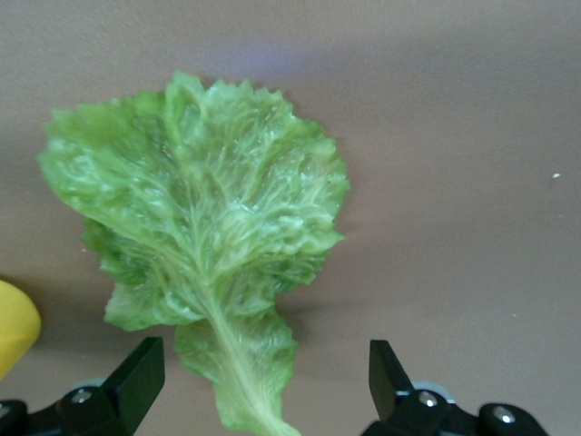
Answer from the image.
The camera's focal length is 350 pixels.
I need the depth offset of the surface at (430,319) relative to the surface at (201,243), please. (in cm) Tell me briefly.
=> About 5.0 centimeters further away.
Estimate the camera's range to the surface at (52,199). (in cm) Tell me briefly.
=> Estimated at 15.3 centimeters.
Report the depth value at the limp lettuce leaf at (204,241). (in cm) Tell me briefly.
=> Looks like 13.8 centimeters.
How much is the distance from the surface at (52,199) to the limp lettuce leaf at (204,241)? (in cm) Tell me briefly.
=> It comes to 7.4 centimeters.
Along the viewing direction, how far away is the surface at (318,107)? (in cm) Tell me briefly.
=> 14.0 centimeters from the camera.
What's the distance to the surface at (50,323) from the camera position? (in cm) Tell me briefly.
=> 18.2 centimeters or so.
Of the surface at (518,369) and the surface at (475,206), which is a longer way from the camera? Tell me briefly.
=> The surface at (518,369) is the farther one.
